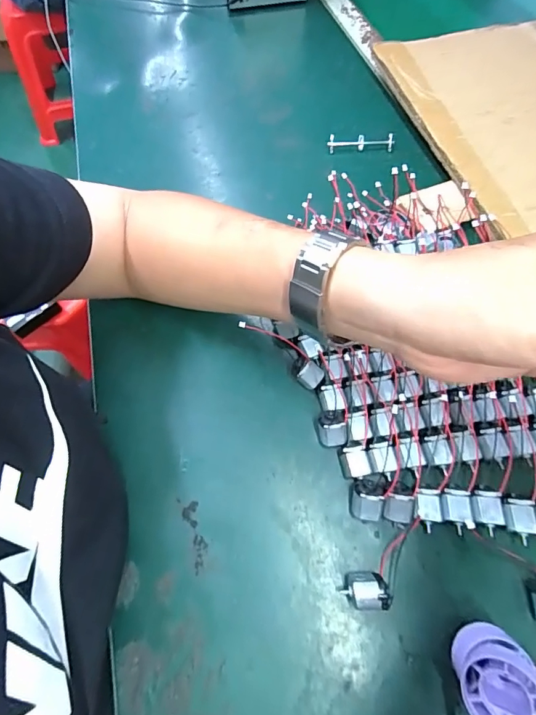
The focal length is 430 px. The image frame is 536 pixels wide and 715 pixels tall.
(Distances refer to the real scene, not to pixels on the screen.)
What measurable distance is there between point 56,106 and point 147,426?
1371mm

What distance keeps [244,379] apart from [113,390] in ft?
0.364

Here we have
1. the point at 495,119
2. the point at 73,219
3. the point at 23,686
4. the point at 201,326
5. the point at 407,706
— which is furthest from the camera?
the point at 495,119

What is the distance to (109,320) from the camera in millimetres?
381

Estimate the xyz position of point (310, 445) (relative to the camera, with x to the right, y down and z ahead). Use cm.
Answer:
(2.9, 6.1, 36.4)

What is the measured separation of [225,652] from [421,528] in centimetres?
15.1

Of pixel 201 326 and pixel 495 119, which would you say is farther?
pixel 495 119

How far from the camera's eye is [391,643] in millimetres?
333

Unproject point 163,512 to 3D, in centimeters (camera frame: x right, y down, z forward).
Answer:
(-8.1, 10.8, 34.5)

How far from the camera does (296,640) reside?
32.8cm

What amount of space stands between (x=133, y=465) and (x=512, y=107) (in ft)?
1.741

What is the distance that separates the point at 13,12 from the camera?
0.955m

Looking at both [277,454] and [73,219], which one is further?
[277,454]

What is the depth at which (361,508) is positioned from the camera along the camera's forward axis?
0.337 meters

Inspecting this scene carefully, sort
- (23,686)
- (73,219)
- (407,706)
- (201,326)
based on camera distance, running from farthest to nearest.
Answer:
(201,326) → (407,706) → (73,219) → (23,686)

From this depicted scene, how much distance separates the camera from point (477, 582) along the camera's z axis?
0.346 metres

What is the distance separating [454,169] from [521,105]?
12.8 centimetres

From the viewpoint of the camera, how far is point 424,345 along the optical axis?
0.206m

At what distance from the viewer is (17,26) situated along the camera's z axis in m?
0.985

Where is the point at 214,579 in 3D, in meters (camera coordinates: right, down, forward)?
(-0.041, 0.144, 0.335)

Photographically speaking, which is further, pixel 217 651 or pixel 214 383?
pixel 214 383

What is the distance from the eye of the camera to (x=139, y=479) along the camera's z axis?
13.77 inches
